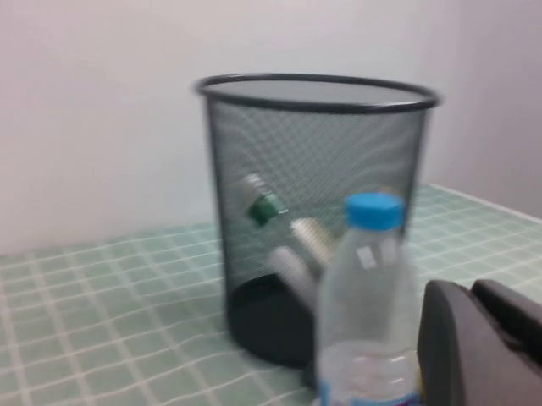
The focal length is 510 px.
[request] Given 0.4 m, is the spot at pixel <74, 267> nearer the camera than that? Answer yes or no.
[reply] no
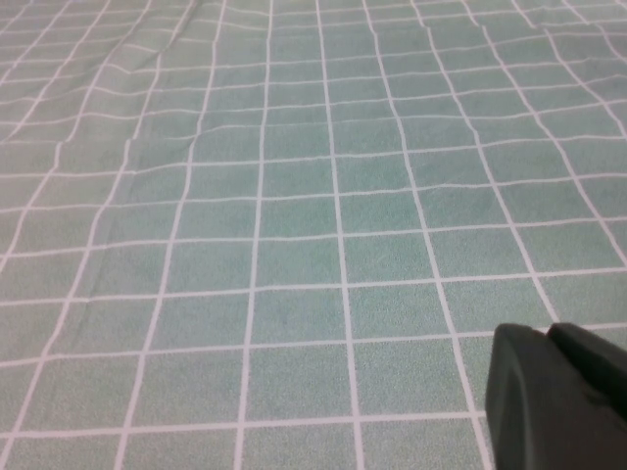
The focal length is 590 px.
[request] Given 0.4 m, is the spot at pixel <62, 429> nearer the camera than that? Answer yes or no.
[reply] yes
